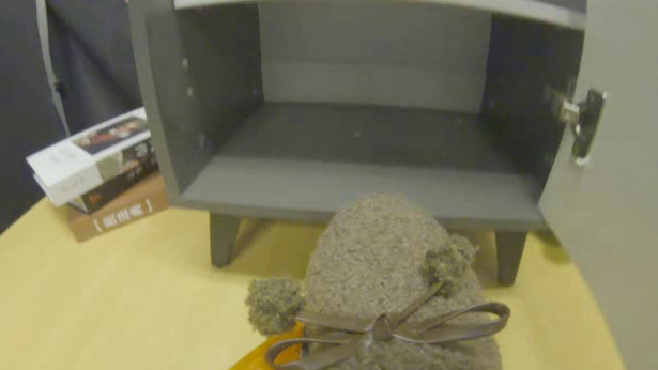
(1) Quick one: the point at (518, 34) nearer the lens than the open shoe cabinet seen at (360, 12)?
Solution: yep
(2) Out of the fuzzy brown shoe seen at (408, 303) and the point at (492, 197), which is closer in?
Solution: the fuzzy brown shoe seen at (408, 303)
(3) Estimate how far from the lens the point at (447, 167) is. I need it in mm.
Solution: 355mm
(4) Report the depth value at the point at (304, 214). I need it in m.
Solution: 0.298m
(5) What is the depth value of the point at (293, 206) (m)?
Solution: 0.298m
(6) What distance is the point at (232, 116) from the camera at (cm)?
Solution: 42.5cm
